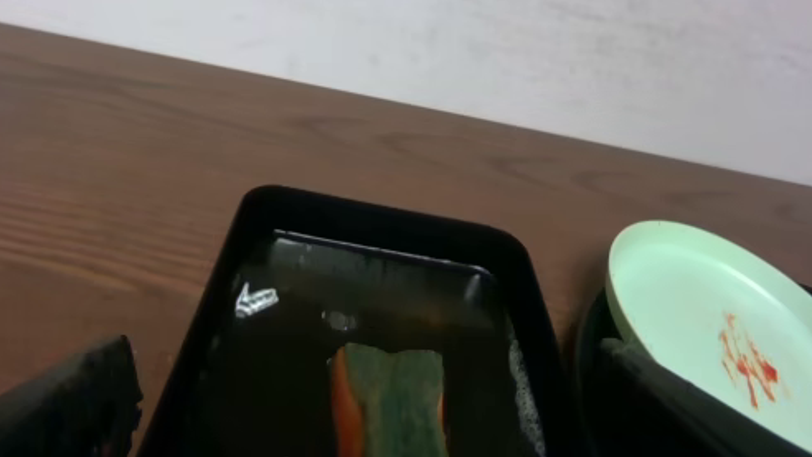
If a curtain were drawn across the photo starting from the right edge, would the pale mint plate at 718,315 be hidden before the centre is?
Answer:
Yes.
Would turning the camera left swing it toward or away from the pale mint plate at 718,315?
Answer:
Away from.
